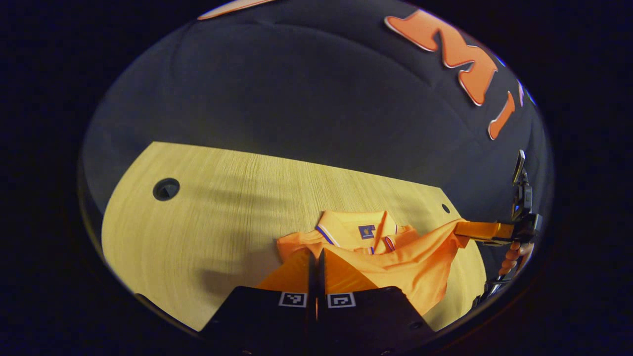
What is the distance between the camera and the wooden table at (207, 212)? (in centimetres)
19.0 centimetres
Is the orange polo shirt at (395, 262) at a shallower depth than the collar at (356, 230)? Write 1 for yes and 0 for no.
1
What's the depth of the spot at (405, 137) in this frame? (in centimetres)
32.6 centimetres
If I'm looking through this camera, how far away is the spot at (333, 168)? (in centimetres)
38.7 centimetres
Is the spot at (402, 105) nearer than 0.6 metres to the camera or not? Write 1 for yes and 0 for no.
1
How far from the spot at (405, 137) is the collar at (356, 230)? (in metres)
0.269 metres
